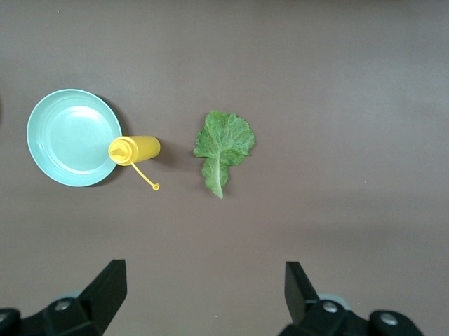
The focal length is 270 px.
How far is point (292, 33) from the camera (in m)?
0.532
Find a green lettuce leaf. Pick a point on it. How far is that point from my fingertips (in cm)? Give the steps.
Where the fingertips would meet: at (208, 267), depth ≈ 16.4 cm
Green lettuce leaf: at (225, 140), depth ≈ 54.6 cm
Ahead = object depth - fingertip depth = 54.6 - 16.4 = 38.2 cm
Right of the fingertips ≈ 0.9 cm
Down from the fingertips ≈ -11.8 cm
Total distance = √(ahead² + right² + down²) = √(38.2² + 0.9² + (-11.8)²) = 40.0 cm
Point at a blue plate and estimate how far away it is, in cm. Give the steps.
Location: (72, 129)
Edge pixels: (64, 183), (81, 90)
Apparent size = √((81 - 64)² + (183 - 90)²) = 95 px
True size ≈ 19.8 cm
Distance from the camera = focal length · true size / apparent size = 270 · 19.8 / 95 = 56.3 cm
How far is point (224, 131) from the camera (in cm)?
54.9
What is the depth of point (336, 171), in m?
0.568
